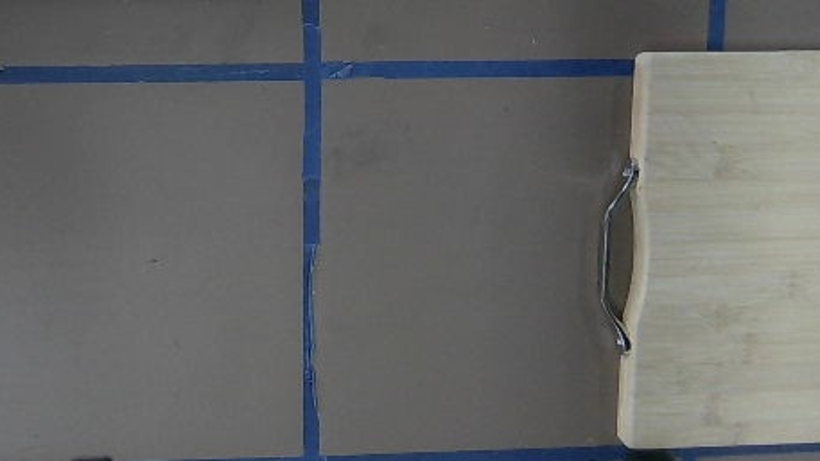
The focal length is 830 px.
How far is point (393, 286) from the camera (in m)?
0.494
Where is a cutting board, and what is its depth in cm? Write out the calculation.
Location: (750, 289)
Edge pixels: (744, 54), (744, 443)
Apparent size = 443 − 54 = 389 px
Actual size ≈ 23.3 cm
Distance from the camera = focal length × actual size / apparent size = 830 × 23.3 / 389 = 49.7 cm
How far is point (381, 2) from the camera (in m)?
0.472
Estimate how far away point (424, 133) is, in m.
0.483
